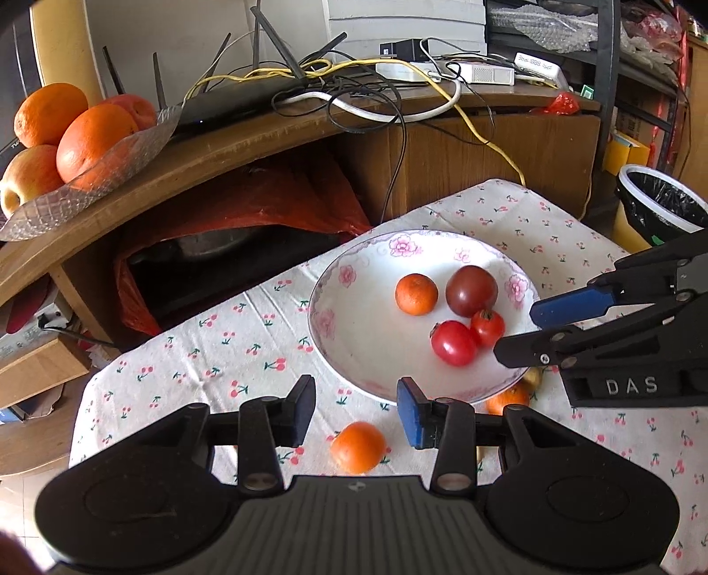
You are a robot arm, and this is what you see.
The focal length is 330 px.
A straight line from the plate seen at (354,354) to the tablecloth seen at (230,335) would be 0.113 m long.
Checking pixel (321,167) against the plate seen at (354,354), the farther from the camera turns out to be pixel (321,167).
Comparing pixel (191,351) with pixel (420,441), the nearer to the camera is pixel (420,441).
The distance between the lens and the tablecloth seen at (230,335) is 0.274 m.
